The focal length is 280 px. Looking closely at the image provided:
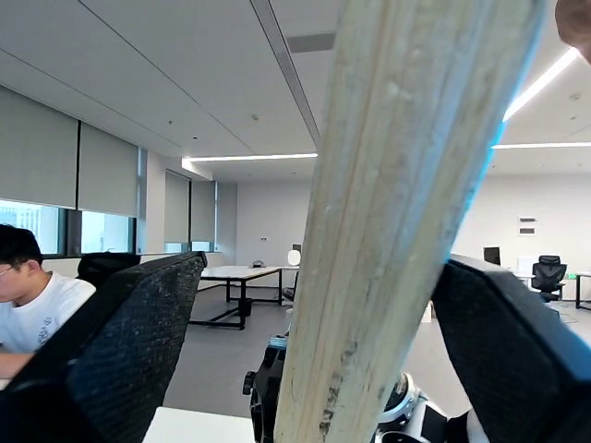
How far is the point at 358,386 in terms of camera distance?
0.286ft

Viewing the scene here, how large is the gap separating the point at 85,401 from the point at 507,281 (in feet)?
0.283

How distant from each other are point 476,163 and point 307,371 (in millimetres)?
74

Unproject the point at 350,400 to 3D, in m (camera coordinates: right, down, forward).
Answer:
(0.014, 0.051, 0.089)

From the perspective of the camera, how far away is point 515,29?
52 mm

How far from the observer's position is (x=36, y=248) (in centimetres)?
104.6

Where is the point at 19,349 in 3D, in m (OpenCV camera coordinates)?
(-1.058, 0.405, 1.022)

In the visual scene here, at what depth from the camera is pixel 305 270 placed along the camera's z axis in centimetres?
7.8

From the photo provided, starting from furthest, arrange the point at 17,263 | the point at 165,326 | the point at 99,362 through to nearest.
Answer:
1. the point at 17,263
2. the point at 165,326
3. the point at 99,362

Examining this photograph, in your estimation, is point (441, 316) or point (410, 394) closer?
point (441, 316)

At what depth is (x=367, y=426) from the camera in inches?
3.67

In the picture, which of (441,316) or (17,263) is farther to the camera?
(17,263)

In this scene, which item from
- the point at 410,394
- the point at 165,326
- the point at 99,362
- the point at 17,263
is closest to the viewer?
the point at 99,362

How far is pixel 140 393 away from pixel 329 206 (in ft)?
0.200

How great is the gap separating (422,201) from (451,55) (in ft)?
0.094

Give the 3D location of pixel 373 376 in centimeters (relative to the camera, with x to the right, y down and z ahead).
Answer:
(2.1, 4.1, 8.5)

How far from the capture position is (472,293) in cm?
6.7

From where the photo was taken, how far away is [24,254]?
99.2 centimetres

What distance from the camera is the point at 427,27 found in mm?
52

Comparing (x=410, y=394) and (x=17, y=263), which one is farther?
(x=17, y=263)

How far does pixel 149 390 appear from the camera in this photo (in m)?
0.067

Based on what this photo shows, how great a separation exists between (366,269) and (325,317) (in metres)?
0.020
